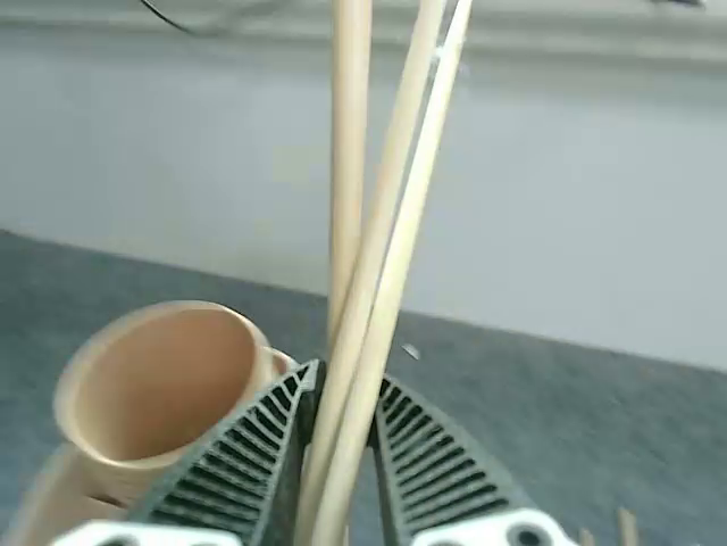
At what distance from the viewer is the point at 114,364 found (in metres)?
0.22

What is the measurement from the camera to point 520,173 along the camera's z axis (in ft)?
1.29

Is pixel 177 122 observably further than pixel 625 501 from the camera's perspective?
Yes

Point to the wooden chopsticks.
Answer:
[349, 171]

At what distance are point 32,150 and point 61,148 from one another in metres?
0.04

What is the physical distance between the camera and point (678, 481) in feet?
1.17

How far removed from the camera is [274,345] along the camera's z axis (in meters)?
0.48

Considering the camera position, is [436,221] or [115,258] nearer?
[436,221]

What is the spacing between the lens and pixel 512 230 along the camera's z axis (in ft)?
1.39

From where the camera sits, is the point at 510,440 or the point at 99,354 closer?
the point at 99,354

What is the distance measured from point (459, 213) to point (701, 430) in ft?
0.82

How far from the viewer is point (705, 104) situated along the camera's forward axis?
32.5 cm

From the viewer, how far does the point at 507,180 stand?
1.316 feet

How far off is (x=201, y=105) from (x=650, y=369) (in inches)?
17.69

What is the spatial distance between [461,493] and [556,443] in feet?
1.11

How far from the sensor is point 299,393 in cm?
11.1

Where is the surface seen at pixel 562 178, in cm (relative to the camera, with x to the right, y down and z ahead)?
(14.0, -7.2, 38.6)

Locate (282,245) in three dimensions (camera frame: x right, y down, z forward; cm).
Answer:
(-9.4, -2.8, 51.0)
